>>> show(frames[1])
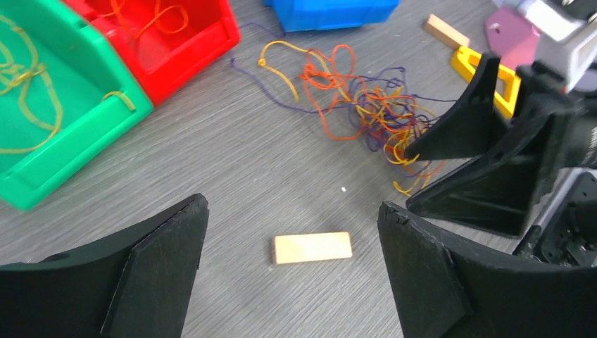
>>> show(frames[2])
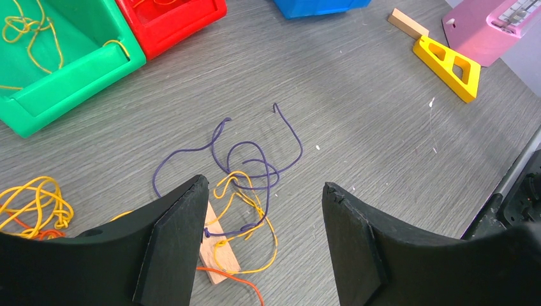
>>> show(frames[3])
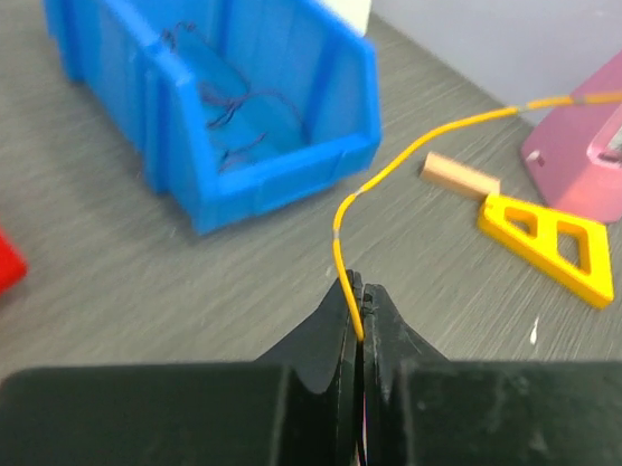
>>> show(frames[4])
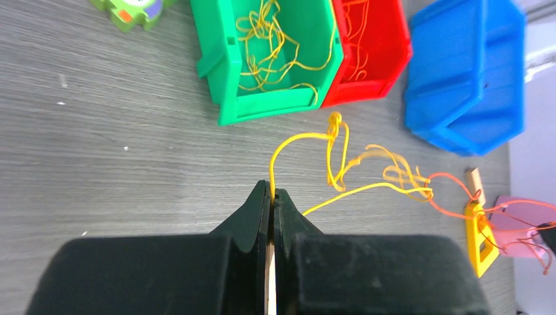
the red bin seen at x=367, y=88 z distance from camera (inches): 13.5
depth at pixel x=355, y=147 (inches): 15.2
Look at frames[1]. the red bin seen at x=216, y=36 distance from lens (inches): 11.7
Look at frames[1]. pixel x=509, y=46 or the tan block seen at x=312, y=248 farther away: pixel x=509, y=46
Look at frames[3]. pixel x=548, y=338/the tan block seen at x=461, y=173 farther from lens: tan block seen at x=461, y=173
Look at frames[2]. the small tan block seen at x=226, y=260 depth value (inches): 8.9
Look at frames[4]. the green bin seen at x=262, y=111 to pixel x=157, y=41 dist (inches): 4.5
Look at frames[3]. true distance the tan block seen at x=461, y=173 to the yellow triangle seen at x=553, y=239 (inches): 4.0
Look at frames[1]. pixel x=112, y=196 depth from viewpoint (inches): 10.1
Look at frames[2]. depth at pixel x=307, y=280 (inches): 10.1
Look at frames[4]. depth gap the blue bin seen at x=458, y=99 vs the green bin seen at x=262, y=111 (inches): 4.1
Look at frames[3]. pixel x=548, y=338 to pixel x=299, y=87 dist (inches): 11.1
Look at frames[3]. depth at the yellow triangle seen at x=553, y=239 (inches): 15.9
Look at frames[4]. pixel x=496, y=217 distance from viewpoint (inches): 23.1
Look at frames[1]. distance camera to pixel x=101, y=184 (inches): 10.1
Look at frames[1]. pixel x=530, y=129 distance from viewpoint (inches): 7.0
